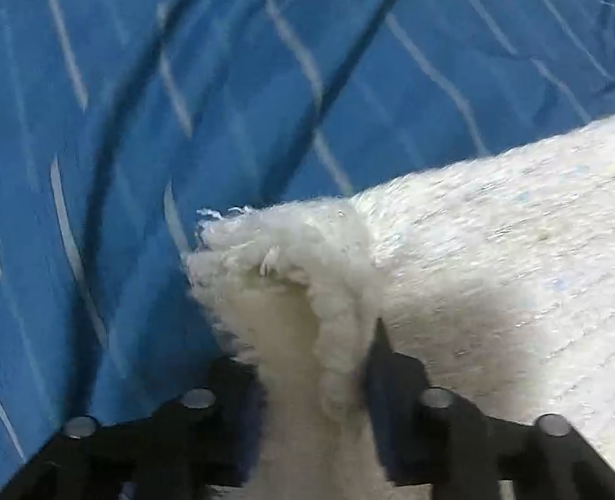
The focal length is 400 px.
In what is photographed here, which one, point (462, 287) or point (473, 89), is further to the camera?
point (473, 89)

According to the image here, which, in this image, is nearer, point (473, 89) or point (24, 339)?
point (24, 339)

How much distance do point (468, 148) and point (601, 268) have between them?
7.5 centimetres

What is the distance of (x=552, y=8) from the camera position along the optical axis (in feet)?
0.578

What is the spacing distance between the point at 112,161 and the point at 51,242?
0.037 metres

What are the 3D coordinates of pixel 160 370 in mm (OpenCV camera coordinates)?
(-46, 38, 113)

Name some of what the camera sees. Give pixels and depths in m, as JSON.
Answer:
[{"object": "blue striped cover", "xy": [247, 53], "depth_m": 0.142}, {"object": "white fuzzy garment", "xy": [601, 259], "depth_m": 0.127}]

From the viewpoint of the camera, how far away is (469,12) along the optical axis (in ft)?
0.539

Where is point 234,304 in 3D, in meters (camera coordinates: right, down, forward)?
(-0.020, 0.015, 0.107)

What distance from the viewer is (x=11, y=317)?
113mm

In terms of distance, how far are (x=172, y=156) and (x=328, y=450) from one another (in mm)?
107

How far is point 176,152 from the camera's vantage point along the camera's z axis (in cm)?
12.8

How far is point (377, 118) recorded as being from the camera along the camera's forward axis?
140 mm

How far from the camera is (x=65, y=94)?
13.0 cm

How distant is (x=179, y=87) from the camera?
13.5 cm

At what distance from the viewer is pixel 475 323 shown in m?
0.120

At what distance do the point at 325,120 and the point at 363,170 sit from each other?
0.078 ft
